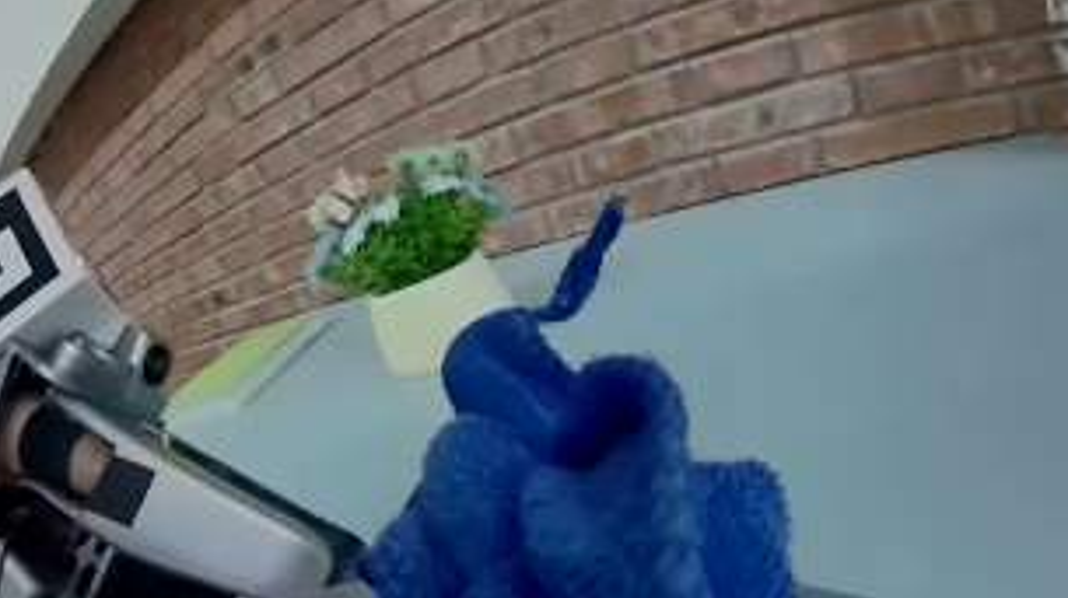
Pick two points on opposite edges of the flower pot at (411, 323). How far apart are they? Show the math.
True size ≈ 11.7 cm
Opposite edges: (381, 345), (506, 291)
Size in the image = √((506 - 381)² + (345 - 291)²) = 136 px
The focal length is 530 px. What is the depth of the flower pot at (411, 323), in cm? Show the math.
Distance = focal length · true size / size in the image = 530 · 11.7 / 136 = 45.6 cm
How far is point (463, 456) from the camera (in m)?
0.09
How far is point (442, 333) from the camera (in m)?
0.43
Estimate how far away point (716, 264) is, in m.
0.45
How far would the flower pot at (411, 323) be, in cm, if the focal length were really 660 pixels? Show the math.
Distance = focal length · true size / size in the image = 660 · 11.7 / 136 = 56.8 cm
